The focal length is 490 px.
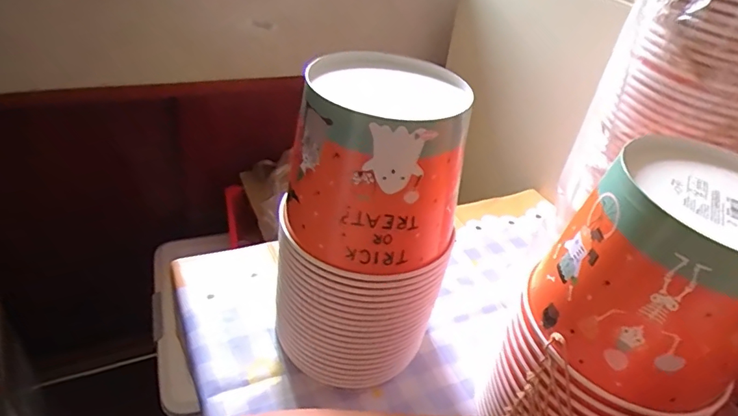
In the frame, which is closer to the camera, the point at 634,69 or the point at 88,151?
the point at 634,69

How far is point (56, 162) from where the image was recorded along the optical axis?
1.052 m

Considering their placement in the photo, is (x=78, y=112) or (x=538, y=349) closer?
(x=538, y=349)

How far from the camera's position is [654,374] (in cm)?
32.3

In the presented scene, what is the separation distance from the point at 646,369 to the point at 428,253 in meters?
0.172

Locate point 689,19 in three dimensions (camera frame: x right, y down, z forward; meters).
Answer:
(0.255, -0.150, 0.392)

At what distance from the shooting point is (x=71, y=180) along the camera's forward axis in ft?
3.600

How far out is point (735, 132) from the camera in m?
0.416

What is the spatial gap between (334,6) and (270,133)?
298 mm

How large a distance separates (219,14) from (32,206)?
24.58 inches

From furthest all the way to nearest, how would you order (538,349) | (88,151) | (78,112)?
(88,151)
(78,112)
(538,349)

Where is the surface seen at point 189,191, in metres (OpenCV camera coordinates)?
(-0.430, -0.040, 1.181)

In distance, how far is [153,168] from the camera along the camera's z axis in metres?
1.114

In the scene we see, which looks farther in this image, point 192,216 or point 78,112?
point 192,216

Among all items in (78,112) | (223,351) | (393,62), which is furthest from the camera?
(78,112)

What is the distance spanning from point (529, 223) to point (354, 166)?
47.5 cm

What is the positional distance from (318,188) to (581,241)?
195 mm

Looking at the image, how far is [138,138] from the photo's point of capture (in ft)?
3.358

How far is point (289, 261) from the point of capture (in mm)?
433

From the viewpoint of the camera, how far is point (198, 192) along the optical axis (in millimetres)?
1187

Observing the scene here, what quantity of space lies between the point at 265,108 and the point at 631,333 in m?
0.822

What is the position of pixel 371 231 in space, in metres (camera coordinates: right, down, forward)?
(0.002, 0.018, 0.379)

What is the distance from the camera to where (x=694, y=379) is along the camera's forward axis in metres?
0.322
